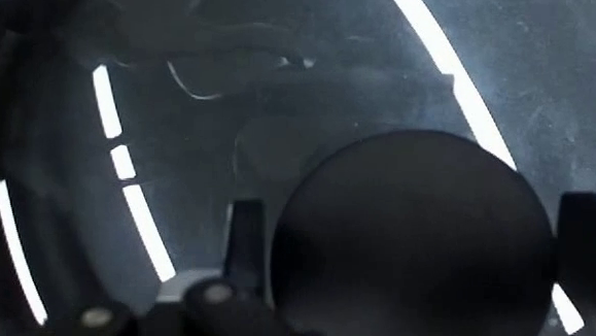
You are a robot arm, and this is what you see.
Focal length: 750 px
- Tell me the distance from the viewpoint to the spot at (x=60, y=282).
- 25.9 cm
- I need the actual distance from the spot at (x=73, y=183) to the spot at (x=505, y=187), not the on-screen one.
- 16.0 cm
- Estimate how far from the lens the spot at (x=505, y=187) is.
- 15.2 cm
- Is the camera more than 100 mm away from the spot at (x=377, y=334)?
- Yes
